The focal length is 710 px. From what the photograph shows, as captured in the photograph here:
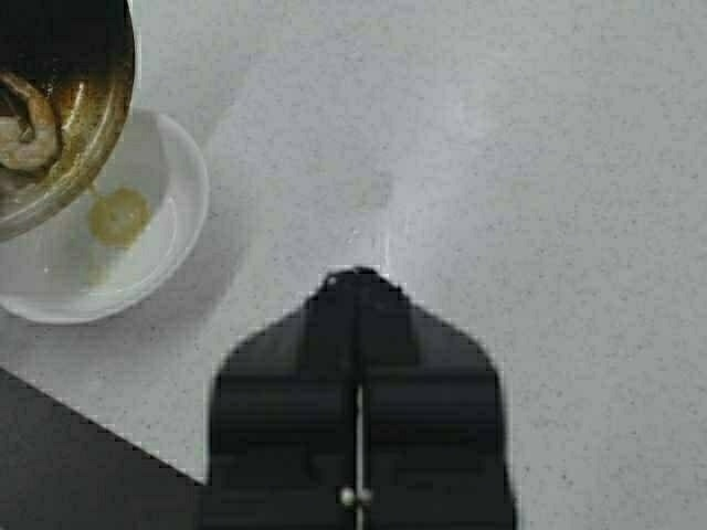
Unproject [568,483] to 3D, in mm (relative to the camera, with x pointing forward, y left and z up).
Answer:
(366, -95, -121)

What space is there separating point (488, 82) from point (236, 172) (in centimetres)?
18.1

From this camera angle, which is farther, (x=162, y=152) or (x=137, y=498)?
(x=137, y=498)

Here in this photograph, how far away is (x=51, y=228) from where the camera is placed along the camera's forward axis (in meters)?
0.448

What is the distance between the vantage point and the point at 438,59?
1.632 feet

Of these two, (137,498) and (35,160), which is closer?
(35,160)

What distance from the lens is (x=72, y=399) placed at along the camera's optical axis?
0.415 m

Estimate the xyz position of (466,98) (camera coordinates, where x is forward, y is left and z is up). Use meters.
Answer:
(0.480, -0.056, 0.103)

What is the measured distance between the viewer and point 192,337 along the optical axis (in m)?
0.425

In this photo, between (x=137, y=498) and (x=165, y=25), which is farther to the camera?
(x=137, y=498)

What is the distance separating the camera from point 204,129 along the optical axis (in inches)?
19.35

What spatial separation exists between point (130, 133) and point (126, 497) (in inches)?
33.66

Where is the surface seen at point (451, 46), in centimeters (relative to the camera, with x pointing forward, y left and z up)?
(50.1, -4.7, 14.4)

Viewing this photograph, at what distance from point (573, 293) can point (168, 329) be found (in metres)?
0.242

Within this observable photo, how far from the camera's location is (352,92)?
493 millimetres

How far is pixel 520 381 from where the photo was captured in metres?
0.392

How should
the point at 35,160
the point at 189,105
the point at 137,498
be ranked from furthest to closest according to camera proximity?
the point at 137,498 → the point at 189,105 → the point at 35,160

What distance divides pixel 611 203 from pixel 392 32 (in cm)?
20.2

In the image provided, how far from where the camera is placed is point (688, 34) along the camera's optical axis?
475 mm

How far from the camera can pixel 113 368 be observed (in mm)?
421

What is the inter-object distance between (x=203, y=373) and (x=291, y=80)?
0.217 metres

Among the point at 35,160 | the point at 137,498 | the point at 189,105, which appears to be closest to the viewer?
the point at 35,160

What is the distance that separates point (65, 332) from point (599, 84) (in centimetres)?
37.7
